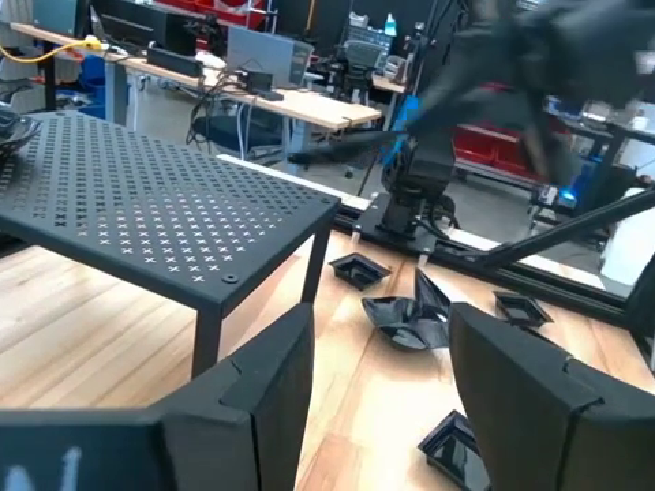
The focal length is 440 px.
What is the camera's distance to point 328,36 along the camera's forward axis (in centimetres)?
463.5

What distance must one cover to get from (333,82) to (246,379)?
2.861 m

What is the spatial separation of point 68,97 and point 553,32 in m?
3.581

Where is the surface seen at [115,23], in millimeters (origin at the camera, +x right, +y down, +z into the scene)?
(-1169, -1224, 2475)

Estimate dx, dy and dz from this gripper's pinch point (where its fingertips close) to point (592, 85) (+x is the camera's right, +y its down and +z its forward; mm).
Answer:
(141, -114, 142)

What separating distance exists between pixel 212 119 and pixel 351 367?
91.33 inches

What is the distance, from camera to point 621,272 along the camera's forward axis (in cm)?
296.0

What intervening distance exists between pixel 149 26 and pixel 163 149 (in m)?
2.498

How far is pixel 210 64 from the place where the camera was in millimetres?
2367

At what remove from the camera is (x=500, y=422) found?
78 millimetres

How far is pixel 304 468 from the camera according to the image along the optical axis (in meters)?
0.314

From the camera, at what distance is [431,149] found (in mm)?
601

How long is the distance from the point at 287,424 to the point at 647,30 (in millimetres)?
303

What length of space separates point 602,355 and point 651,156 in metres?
3.793

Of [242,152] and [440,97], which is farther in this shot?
[242,152]

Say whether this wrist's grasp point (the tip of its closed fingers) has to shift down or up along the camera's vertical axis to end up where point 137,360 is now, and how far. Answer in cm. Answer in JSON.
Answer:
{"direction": "down", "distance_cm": 7.6}

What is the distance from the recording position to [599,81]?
249 mm

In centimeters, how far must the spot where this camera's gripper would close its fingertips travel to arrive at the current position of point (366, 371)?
32.9

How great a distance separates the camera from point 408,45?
162.47 inches

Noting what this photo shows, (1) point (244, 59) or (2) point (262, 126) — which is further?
(2) point (262, 126)

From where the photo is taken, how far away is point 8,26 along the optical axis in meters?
2.352

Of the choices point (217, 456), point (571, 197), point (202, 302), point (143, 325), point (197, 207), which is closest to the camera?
point (217, 456)

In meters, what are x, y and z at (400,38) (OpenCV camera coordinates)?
(0.735, -2.076, 4.413)

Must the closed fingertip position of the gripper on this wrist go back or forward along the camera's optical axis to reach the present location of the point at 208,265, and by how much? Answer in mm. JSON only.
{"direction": "forward", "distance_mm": 159}

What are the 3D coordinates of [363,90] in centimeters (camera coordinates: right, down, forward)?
(23.3, -99.2, 283.0)

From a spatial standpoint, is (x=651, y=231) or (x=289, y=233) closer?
(x=289, y=233)

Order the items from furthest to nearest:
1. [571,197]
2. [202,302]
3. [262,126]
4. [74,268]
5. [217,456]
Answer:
[571,197]
[262,126]
[74,268]
[202,302]
[217,456]
